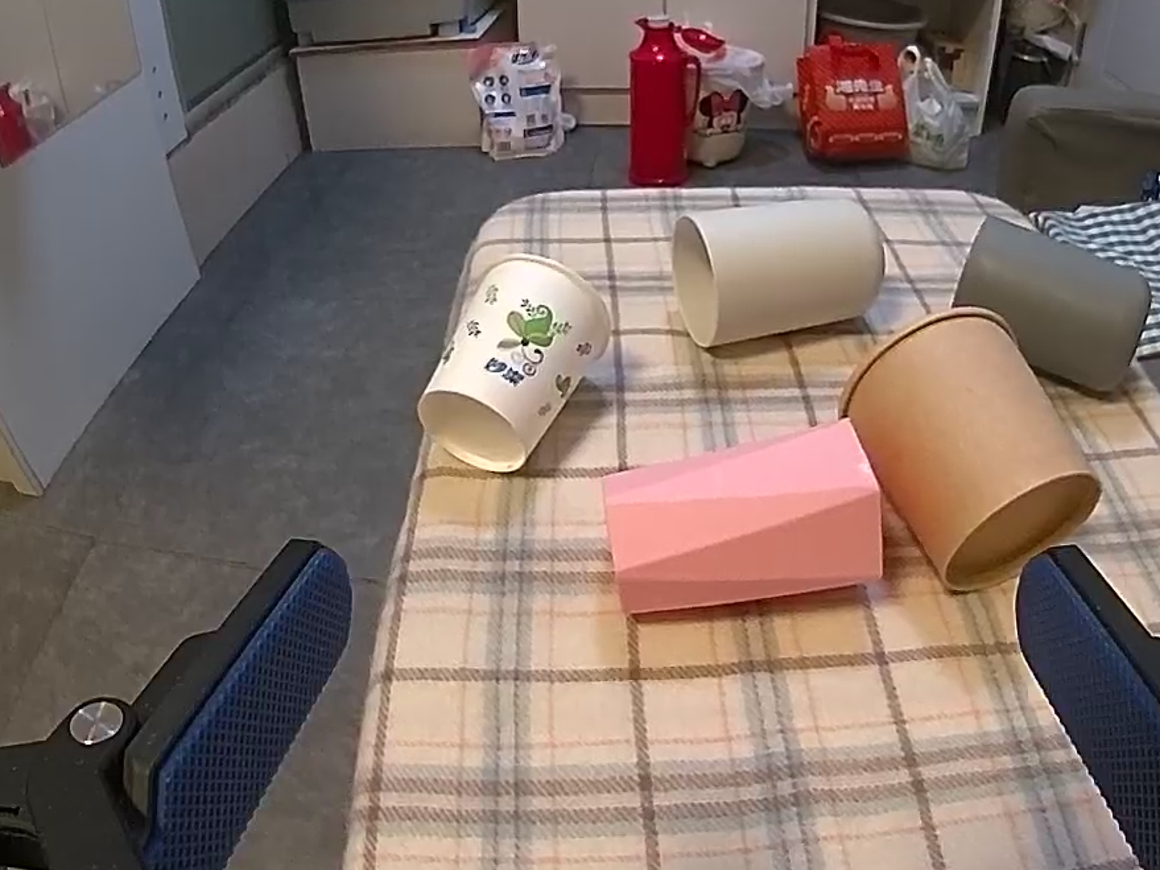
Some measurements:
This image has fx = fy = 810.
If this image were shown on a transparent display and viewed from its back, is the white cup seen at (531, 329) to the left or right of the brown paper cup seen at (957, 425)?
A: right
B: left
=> A
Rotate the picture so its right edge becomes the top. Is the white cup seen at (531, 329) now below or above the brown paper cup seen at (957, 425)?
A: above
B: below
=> B
